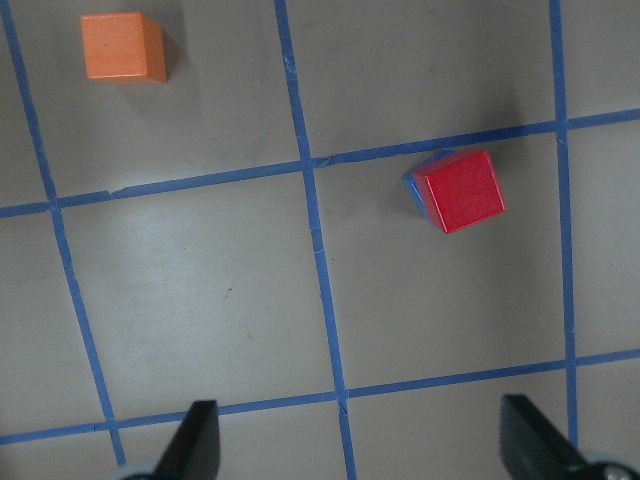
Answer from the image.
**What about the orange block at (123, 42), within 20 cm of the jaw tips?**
no

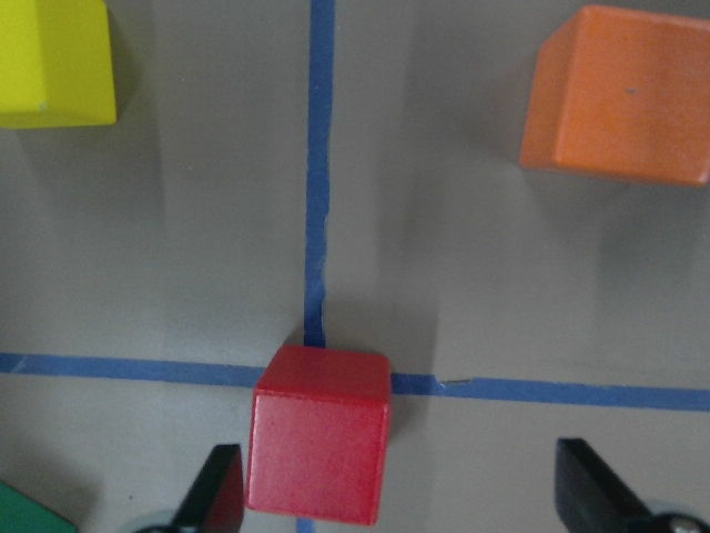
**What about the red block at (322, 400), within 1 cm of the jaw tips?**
no

